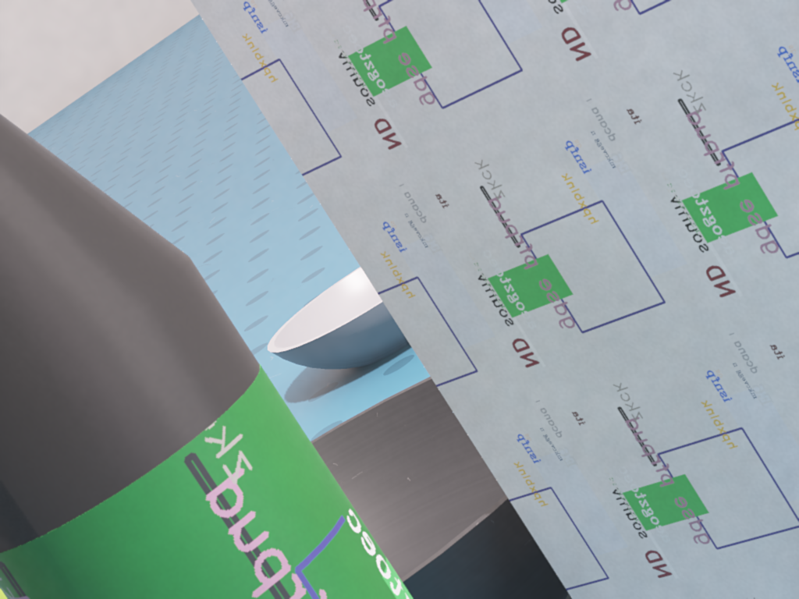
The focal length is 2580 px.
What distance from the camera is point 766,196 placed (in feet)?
1.53

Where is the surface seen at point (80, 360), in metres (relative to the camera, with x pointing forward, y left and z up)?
(0.427, 0.053, -0.010)

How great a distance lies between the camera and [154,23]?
408.1cm

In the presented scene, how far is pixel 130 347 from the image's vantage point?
43.1 centimetres

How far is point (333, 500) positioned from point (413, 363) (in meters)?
0.50

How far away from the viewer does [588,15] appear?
1.538ft

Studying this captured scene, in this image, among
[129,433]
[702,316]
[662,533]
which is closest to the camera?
[129,433]

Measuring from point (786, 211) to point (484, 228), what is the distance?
0.07 meters

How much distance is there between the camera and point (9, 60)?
3885 millimetres

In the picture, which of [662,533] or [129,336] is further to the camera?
[662,533]

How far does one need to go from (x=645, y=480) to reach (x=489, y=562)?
0.05m

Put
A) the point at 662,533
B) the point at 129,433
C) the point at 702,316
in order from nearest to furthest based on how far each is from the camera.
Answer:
1. the point at 129,433
2. the point at 702,316
3. the point at 662,533

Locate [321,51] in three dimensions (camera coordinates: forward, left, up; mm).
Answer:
(509, 15, 49)

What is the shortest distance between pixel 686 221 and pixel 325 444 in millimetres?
244

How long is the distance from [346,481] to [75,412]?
28.0 cm

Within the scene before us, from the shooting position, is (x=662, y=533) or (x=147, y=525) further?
(x=662, y=533)

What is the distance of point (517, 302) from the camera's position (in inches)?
20.23

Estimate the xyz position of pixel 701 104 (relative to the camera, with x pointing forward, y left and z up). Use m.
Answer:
(0.465, -0.054, 0.035)

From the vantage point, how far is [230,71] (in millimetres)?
2711

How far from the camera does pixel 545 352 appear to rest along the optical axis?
517 millimetres

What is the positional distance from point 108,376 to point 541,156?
10.6 centimetres

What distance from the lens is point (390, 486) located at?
27.49 inches
